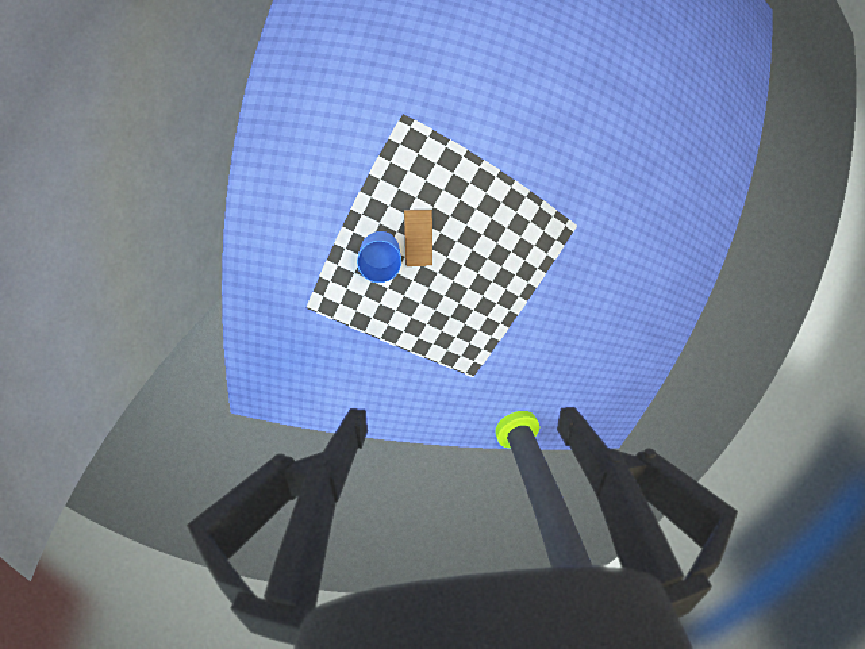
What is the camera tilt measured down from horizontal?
61 degrees
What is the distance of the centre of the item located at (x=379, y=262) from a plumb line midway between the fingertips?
0.046m
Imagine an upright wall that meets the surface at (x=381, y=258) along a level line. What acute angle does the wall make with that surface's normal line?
1 degree
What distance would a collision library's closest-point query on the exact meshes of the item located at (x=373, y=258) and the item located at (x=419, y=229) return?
0.008m
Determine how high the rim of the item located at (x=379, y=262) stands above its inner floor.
0.053m
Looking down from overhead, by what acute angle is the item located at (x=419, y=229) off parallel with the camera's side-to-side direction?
90 degrees
